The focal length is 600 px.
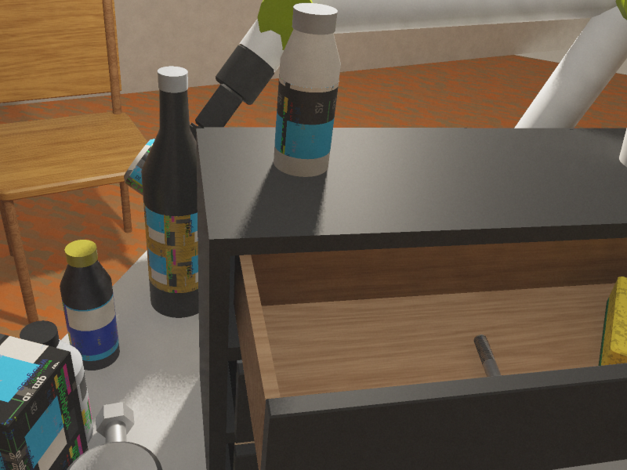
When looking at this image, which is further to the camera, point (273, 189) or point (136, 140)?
point (136, 140)

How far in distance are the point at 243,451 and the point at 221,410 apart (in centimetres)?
4.9

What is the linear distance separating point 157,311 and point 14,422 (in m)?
0.377

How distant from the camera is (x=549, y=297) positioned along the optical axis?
51.2 centimetres

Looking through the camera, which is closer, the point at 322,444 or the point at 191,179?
the point at 322,444

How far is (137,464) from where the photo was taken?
17.78 inches

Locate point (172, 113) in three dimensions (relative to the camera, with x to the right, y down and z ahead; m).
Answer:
(-0.145, -0.125, 0.621)

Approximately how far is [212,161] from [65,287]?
0.834 feet

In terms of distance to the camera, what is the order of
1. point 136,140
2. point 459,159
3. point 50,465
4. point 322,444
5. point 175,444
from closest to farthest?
point 322,444
point 50,465
point 459,159
point 175,444
point 136,140

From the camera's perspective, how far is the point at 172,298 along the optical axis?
0.730 metres

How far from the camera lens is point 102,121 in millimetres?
1874

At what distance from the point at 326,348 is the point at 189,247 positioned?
0.307 meters

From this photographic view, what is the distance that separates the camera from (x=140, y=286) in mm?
790

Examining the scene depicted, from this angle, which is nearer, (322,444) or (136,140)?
(322,444)

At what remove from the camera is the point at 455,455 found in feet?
1.107

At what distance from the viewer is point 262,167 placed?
46.1 centimetres

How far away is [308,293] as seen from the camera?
0.470 m

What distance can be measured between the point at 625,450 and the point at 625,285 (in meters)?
0.158

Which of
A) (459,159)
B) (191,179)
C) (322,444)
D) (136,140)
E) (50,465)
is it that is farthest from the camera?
(136,140)

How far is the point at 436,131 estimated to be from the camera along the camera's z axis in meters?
0.550

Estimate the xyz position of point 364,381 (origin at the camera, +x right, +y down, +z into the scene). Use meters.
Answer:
(0.035, 0.101, 0.412)

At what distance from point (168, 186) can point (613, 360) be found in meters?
0.450

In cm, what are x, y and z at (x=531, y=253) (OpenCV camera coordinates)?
(18.0, 1.5, 49.6)
